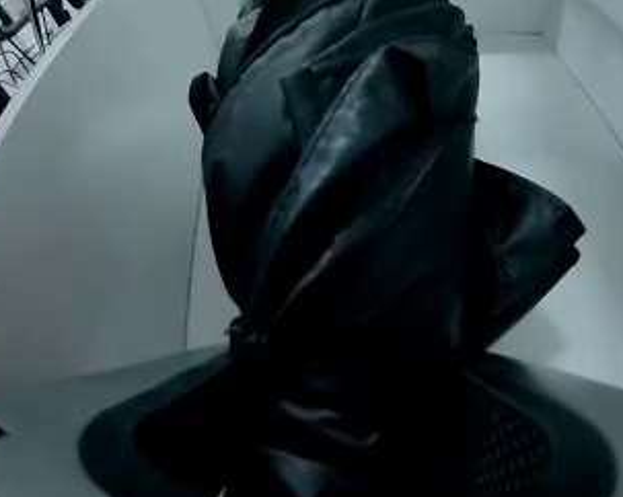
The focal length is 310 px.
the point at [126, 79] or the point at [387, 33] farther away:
the point at [126, 79]
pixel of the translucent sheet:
not in frame
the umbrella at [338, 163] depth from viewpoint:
2.3 in
